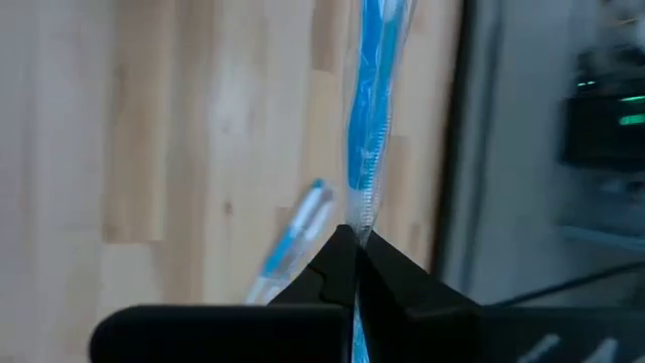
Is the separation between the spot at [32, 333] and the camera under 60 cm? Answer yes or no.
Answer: Yes.
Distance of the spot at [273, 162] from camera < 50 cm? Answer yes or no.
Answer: Yes.
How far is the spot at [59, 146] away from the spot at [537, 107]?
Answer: ~249.0 cm.
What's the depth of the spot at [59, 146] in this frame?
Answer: ~24.3 cm.
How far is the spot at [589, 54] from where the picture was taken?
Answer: ~231.2 cm.
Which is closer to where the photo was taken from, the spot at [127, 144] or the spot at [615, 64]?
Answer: The spot at [127, 144].
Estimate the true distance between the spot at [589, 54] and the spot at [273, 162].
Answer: ~291.8 cm.
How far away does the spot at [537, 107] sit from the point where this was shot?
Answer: ~210.2 cm.
